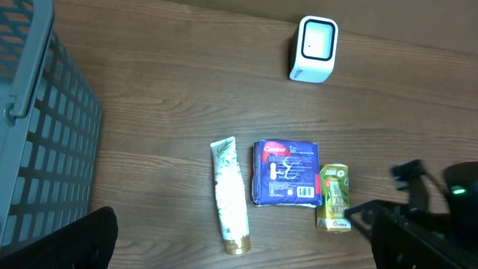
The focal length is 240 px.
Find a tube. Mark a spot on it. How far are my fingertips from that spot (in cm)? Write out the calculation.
Where the fingertips would meet: at (238, 221), depth ~ 9.5 cm
Tube: at (228, 178), depth ~ 44.8 cm
Forward = object depth - fingertip depth = 44.8 - 9.5 = 35.3 cm
Right of the fingertips ~ -2.2 cm
Down from the fingertips ~ 4.6 cm
Straight-line distance = sqrt(forward**2 + right**2 + down**2) = sqrt(35.3**2 + (-2.2)**2 + 4.6**2) = 35.7 cm
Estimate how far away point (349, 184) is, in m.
0.54
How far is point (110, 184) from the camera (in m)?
0.46
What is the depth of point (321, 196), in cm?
46.4
